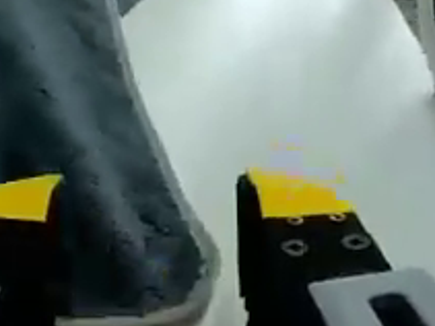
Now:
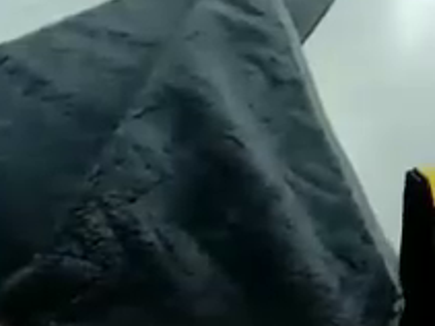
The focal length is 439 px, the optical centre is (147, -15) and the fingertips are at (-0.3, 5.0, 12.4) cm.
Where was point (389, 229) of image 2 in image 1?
[199, 207]
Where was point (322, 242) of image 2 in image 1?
[127, 201]
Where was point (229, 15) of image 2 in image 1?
out of view
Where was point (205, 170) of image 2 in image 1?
[16, 119]
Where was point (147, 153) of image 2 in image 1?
out of view
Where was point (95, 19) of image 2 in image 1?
out of view
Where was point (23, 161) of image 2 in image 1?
out of view
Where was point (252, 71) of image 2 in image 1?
[70, 33]
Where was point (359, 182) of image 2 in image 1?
[165, 153]
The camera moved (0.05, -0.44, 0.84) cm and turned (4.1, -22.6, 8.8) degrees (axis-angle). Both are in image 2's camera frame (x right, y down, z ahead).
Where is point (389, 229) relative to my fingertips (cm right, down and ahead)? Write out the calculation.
In image 1: (199, 207)
Lens distortion: too large to triangulate
Estimated depth ≈ 14.9 cm
Right of the camera ≈ 10.7 cm
Down from the camera ≈ 10.7 cm
From the fingertips = (right, down, depth) - fingertips = (10.7, 10.7, 14.9) - (-0.3, 5.0, 12.4) = (11.0, 5.7, 2.5) cm
Between the fingers? no
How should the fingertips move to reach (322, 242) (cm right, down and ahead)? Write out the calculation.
In image 1: (127, 201)
Lens distortion: too large to triangulate
Estimated depth ≈ 14.6 cm
Right of the camera ≈ 7.2 cm
Down from the camera ≈ 10.5 cm
From the fingertips = (right, down, depth) - fingertips = (7.2, 10.5, 14.6) - (-0.3, 5.0, 12.4) = (7.5, 5.5, 2.2) cm
Between the fingers? no
